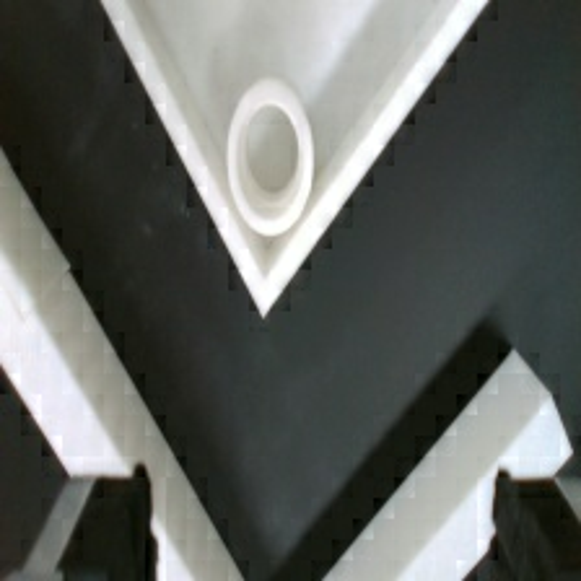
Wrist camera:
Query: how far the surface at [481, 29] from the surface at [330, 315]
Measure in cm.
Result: Approximately 9.4 cm.
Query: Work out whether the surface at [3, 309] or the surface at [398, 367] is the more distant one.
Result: The surface at [398, 367].
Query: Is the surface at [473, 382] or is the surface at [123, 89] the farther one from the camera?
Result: The surface at [473, 382].
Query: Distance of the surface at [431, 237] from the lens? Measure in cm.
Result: Approximately 18.7 cm.
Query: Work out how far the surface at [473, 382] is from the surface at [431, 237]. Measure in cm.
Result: Approximately 4.8 cm.
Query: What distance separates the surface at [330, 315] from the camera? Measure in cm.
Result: Approximately 19.1 cm.
